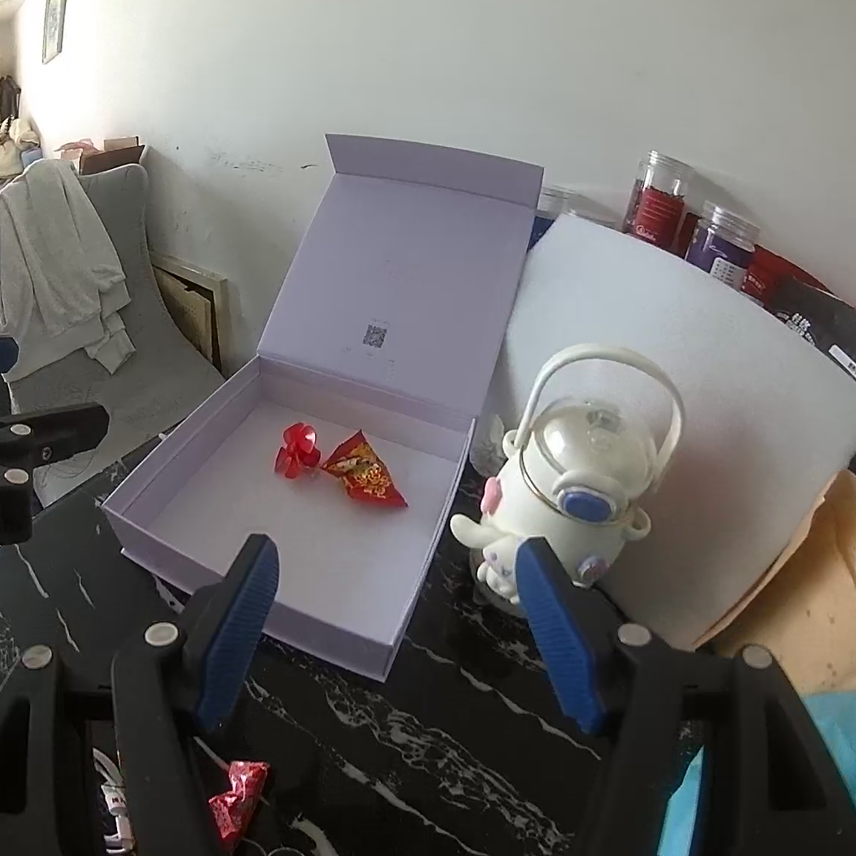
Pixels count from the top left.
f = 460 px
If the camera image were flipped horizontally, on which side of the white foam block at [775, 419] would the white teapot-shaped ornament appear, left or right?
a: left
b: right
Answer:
b
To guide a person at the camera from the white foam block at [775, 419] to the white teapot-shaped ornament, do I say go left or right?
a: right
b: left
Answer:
b
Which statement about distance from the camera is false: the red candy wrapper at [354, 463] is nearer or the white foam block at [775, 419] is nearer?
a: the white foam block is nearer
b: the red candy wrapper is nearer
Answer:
b
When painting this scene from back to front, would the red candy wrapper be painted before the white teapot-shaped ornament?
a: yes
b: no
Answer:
a
